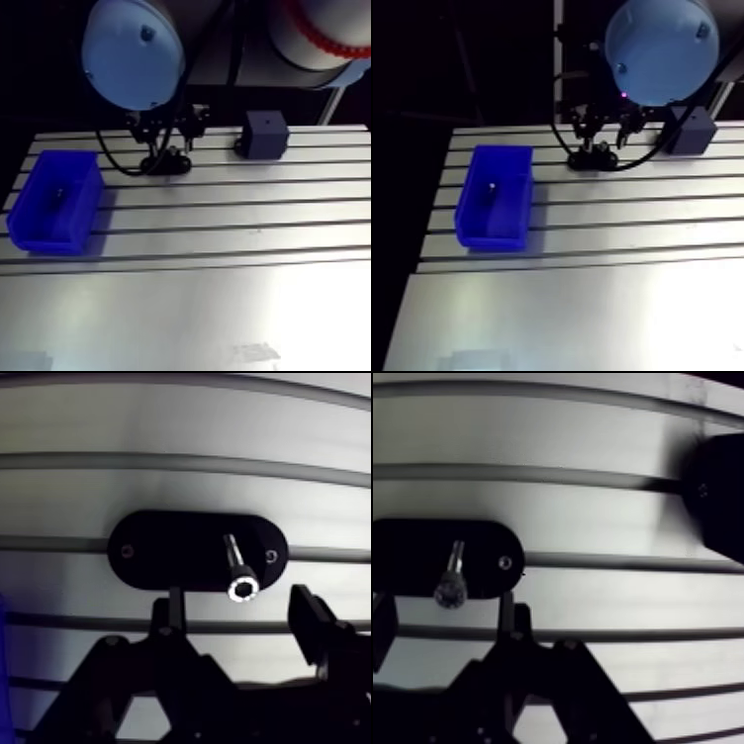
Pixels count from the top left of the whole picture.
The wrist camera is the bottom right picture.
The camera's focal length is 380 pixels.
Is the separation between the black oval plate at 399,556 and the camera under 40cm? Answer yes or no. yes
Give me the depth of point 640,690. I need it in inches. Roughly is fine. Point 640,690 sits about 10in away.
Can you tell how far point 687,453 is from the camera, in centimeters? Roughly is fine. Somewhere near 22cm.
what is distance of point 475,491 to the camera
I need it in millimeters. Estimated at 211mm.
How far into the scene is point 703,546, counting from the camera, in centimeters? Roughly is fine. It's 24cm away.
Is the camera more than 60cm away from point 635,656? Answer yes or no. no
